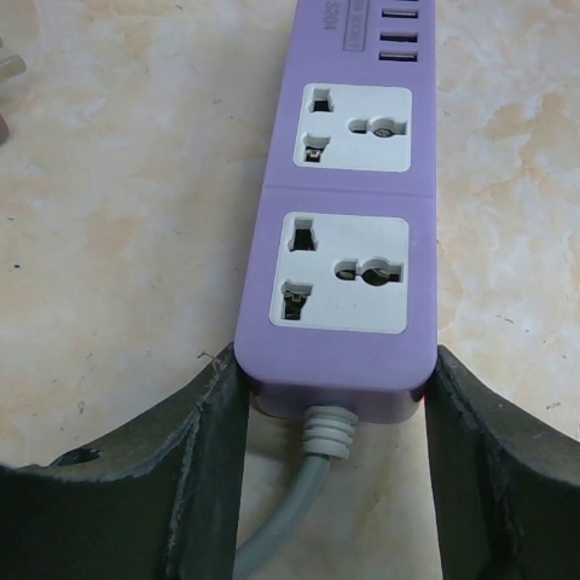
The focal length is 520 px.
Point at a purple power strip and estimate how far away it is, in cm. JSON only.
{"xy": [360, 371], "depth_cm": 12.0}
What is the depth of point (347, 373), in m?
0.120
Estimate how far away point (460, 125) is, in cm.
21.7
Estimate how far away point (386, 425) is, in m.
0.159
